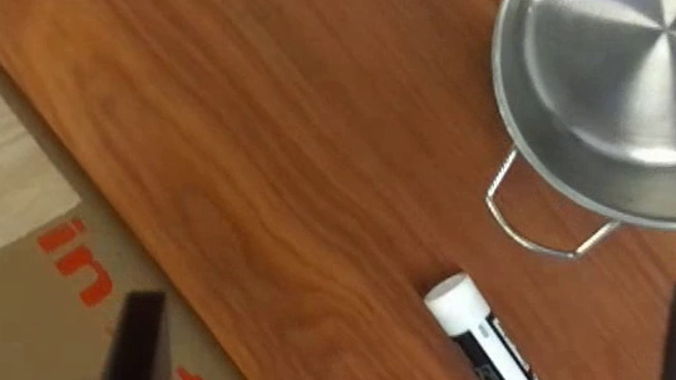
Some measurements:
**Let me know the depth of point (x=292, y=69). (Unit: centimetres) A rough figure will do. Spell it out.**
thirty-five centimetres

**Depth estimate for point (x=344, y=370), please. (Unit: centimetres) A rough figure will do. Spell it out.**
thirty-seven centimetres

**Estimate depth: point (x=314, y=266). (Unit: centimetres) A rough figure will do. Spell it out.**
thirty-six centimetres

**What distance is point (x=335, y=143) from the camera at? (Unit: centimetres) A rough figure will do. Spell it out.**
thirty-five centimetres

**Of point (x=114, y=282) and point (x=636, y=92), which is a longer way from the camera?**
point (x=114, y=282)

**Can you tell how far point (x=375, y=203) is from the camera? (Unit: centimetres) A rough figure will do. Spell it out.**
thirty-five centimetres

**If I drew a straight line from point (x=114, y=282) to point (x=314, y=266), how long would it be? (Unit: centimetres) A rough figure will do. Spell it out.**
eight centimetres

